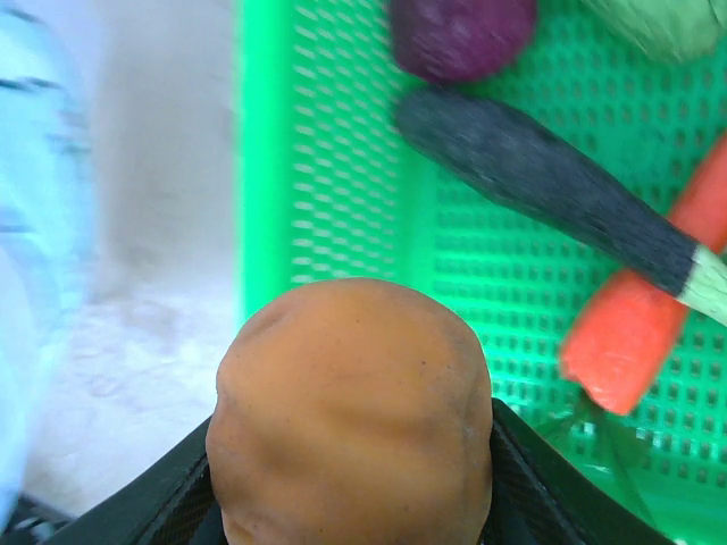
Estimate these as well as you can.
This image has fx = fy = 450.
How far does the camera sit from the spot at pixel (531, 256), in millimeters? 212 mm.
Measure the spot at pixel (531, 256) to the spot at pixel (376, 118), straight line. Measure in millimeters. 98 mm.
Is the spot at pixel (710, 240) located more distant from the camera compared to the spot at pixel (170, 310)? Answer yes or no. No.
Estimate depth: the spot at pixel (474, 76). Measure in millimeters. 195 mm.
